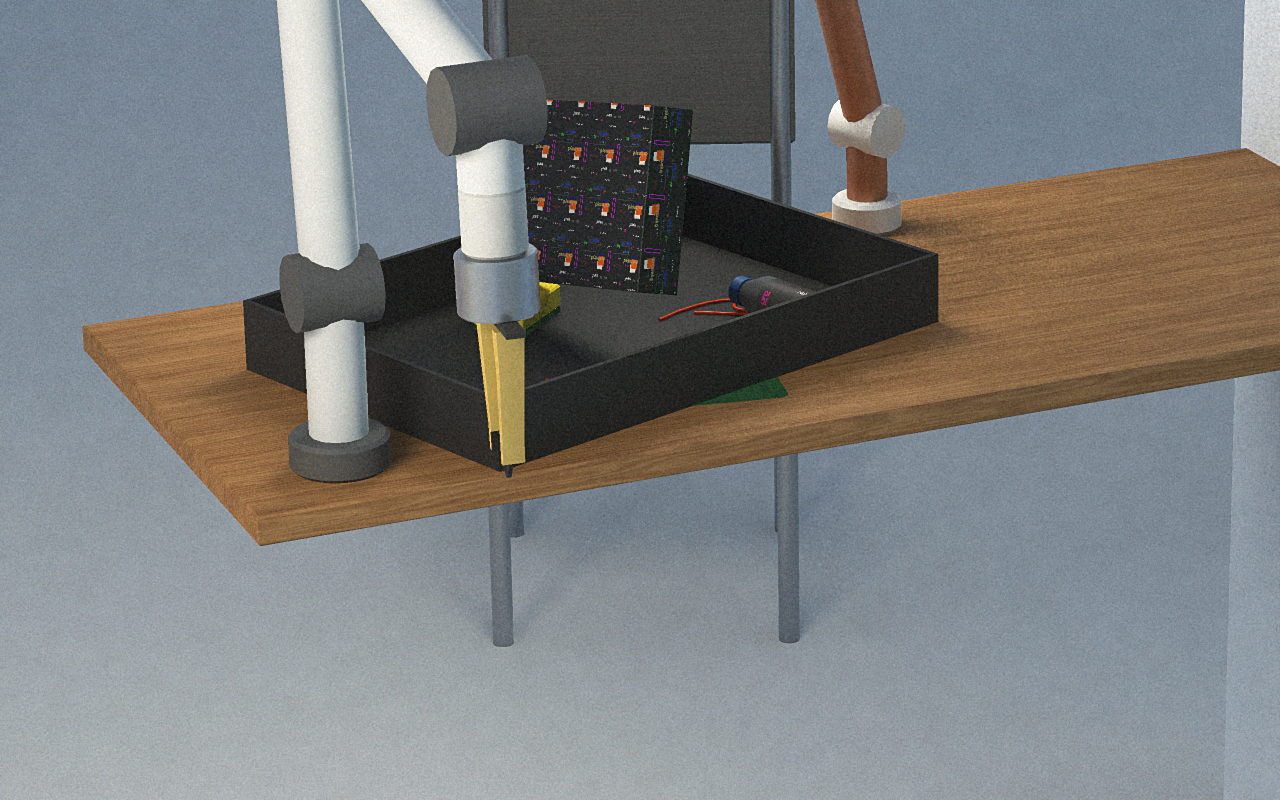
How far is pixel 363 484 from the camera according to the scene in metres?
4.445

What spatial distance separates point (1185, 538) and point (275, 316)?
2122 millimetres

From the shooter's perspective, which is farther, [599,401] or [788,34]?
[788,34]

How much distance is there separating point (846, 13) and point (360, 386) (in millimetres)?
838

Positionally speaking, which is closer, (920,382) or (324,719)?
(920,382)

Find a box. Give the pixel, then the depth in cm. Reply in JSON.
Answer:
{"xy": [609, 195], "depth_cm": 470.5}

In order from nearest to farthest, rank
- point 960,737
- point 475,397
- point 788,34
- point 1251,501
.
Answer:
point 475,397
point 1251,501
point 960,737
point 788,34

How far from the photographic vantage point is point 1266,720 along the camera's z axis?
554.4cm

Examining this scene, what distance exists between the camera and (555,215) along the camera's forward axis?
15.663 ft

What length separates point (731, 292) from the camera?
4852 mm

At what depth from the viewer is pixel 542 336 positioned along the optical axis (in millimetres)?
4815

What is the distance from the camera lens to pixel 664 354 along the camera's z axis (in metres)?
4.580

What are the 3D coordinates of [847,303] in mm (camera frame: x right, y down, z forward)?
(212, -99, 4740)

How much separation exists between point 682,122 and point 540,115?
0.795 metres

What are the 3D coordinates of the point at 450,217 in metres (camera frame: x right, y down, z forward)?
(-0.320, -0.308, 7.845)

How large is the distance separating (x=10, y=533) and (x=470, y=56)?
2.783 metres

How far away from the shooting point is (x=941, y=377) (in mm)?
4686

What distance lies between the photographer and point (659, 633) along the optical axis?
6.191 metres
